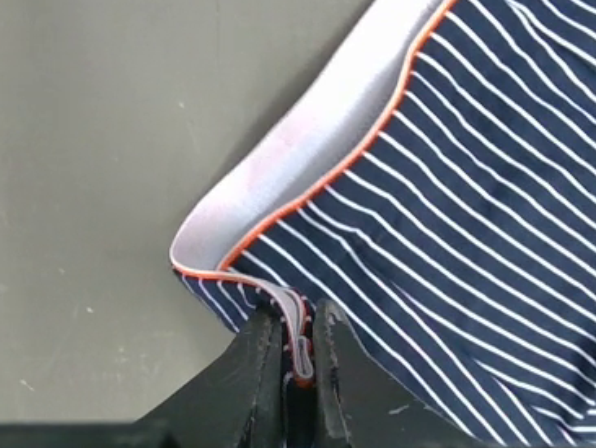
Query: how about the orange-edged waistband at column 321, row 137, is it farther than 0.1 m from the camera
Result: yep
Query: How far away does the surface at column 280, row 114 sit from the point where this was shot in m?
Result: approximately 0.174 m
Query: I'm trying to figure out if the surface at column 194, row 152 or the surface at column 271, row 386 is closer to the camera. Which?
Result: the surface at column 271, row 386
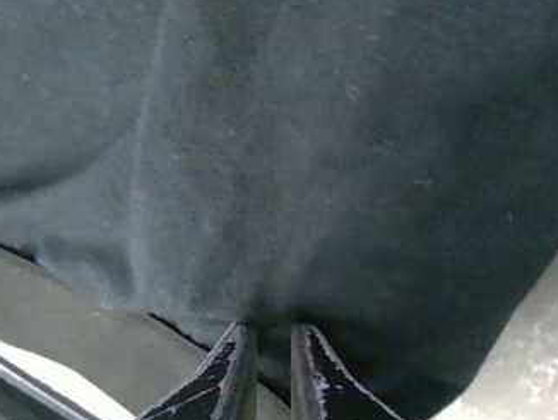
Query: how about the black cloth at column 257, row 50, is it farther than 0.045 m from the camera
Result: yep
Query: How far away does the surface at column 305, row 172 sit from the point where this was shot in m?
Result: approximately 0.114 m
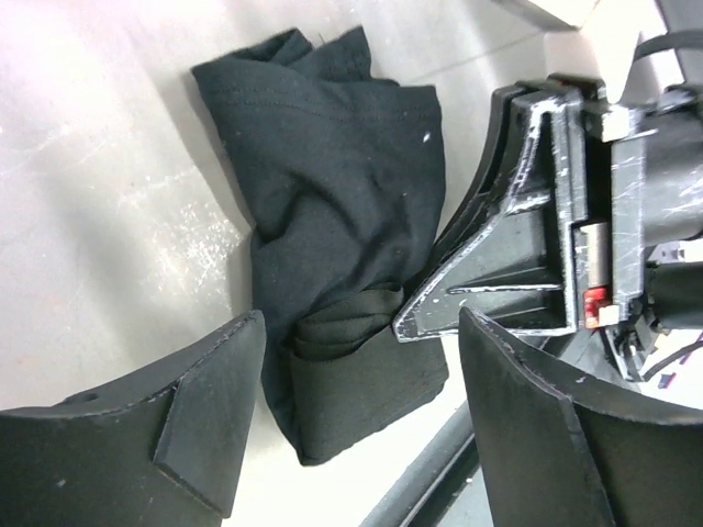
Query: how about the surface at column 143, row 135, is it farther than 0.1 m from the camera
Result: yep
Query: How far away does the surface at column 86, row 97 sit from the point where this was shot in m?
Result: approximately 0.156 m
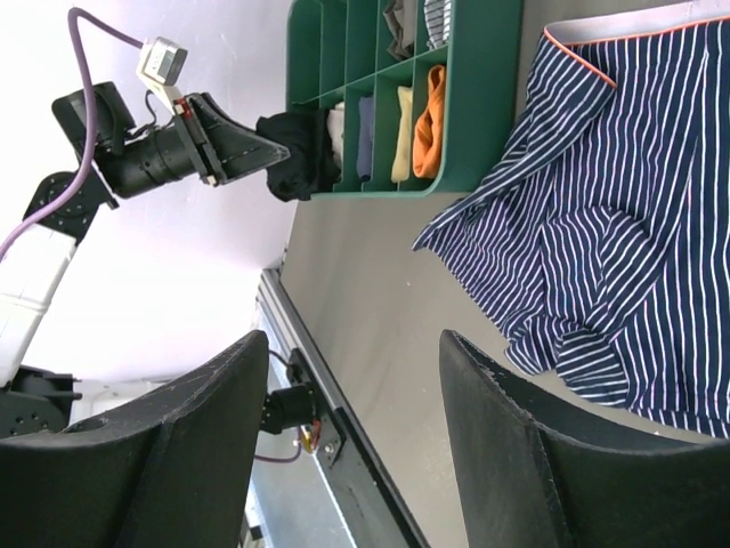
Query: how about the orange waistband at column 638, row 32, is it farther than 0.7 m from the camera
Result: nope
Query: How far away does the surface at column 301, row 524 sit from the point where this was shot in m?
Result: approximately 0.803 m
